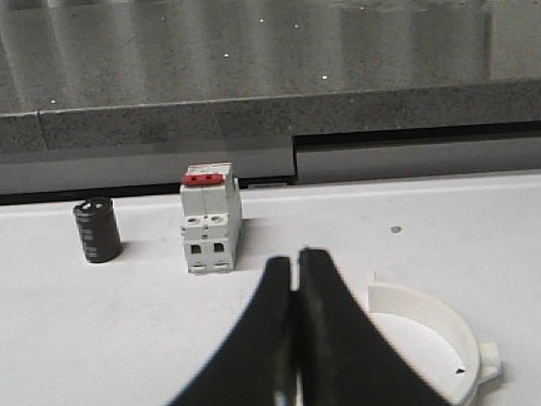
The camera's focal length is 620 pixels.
Operator: Is pulling the red switch to the left in the photo a way to move it away from the small black cylinder at (94, 216)?
Robot: No
Operator: To bring the red switch horizontally closer to the small black cylinder at (94, 216), is moving it rightward in the image the wrong way?
Robot: Yes
